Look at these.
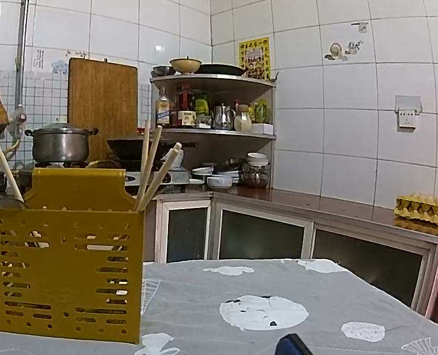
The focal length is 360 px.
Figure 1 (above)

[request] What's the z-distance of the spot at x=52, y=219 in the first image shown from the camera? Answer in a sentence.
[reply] That's 11.5 inches.
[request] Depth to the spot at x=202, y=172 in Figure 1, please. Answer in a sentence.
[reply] I'd say 86.4 inches.
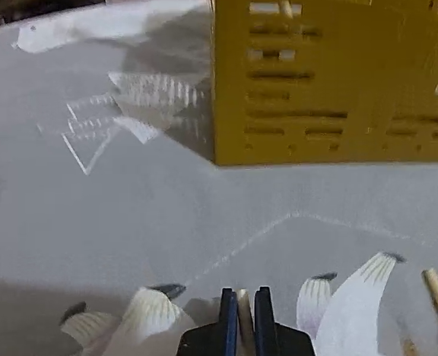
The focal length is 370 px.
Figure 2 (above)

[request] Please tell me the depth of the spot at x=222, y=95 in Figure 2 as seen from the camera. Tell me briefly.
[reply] 6.3 inches or so.
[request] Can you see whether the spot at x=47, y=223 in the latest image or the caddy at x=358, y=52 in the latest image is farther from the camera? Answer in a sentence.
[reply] The farther one is the spot at x=47, y=223 in the latest image.
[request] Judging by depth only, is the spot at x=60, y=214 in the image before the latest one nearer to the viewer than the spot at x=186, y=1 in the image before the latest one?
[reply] yep
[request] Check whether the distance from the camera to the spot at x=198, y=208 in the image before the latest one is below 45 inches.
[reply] nope
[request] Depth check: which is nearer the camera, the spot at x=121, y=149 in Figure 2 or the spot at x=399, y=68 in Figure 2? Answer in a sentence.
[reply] Pretty sure it's the spot at x=399, y=68 in Figure 2.
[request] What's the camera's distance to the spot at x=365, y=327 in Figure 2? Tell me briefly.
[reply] Close to 5.1 inches.
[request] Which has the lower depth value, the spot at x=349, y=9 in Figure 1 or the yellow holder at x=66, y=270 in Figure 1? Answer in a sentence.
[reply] The yellow holder at x=66, y=270 in Figure 1 is closest.
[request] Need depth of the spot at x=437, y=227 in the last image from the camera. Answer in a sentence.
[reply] It's 6.4 inches away.
